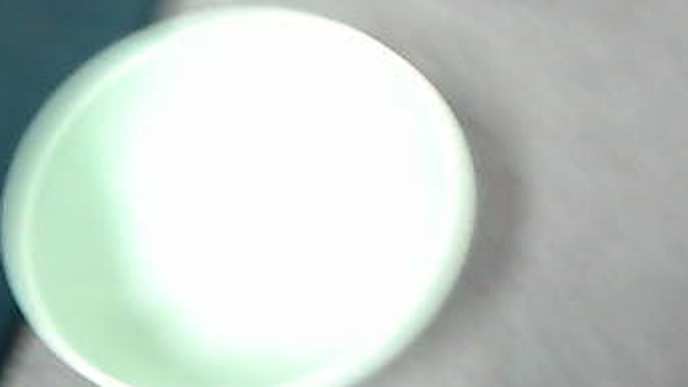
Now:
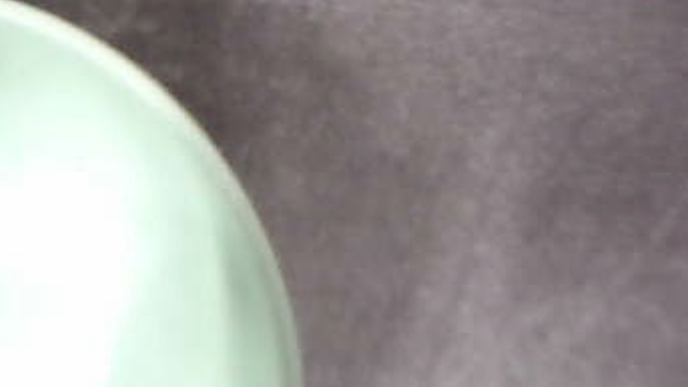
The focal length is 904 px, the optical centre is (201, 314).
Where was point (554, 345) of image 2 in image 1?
[605, 273]
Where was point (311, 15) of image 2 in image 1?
[463, 94]
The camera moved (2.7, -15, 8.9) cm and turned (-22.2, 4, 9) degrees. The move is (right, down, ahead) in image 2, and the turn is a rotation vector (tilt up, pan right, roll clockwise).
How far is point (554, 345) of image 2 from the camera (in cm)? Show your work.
Same point in image 1: (605, 273)
Lens distortion: small
Corrected for the turn = (605, 273) rotated by (22.2, -4, -9) degrees = (530, -162)
Shift in y = -162 − 345 = -507 px
Pixels from centre = -162 − 314 = -476 px
Depth = (focal length × move down − pixels from centre × move ahead) / shift = (904 × (-15) − (-476) × 8.9) / (-507) = (-13560 − (-4236.4)) / (-507) = -9323.6 / (-507) = 18.4 cm
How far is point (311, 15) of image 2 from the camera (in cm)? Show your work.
Same point in image 1: (463, 94)
Lens distortion: small
Corrected for the turn = (463, 94) rotated by (22.2, -4, -9) degrees = (366, -374)
Shift in y = -374 − 15 = -389 px
Pixels from centre = -374 − 314 = -688 px
Depth = (focal length × move down − pixels from centre × move ahead) / shift = (904 × (-15) − (-688) × 8.9) / (-389) = (-13560 − (-6123.2)) / (-389) = -7436.8 / (-389) = 19.1 cm
